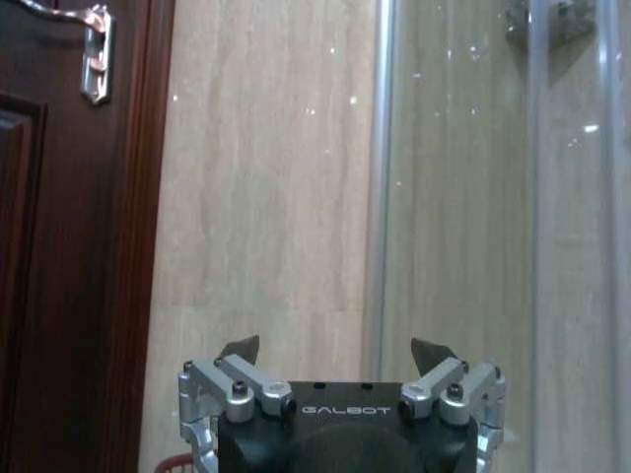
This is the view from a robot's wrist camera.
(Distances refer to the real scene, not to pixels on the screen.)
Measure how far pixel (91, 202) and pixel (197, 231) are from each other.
approx 22.5 centimetres
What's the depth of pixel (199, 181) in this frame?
61.1 centimetres.
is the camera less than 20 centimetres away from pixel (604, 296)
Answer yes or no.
No.
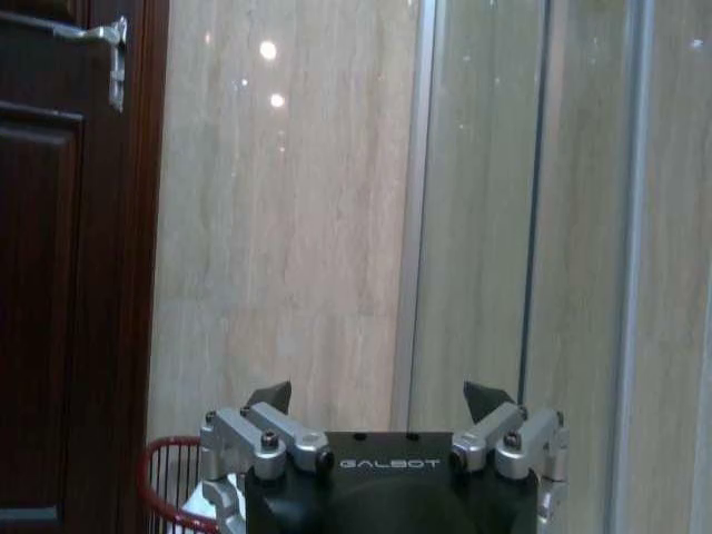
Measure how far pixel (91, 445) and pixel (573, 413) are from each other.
approx 87.4 centimetres
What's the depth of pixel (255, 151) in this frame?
66.8 centimetres.
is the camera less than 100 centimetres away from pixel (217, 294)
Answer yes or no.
Yes.
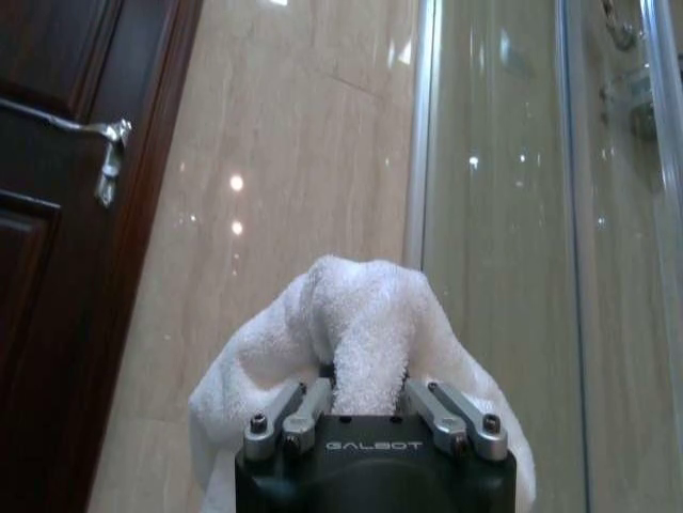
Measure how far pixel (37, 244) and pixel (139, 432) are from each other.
approx 36.6 centimetres
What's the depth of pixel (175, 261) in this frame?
57.0 centimetres.
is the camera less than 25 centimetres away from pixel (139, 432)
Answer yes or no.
No.
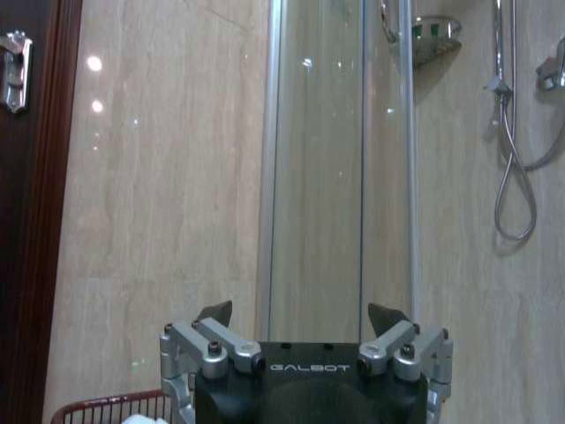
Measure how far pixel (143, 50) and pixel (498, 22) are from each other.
approx 128.9 centimetres
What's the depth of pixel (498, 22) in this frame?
112.8 centimetres.
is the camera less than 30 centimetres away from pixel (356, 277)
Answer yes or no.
No.
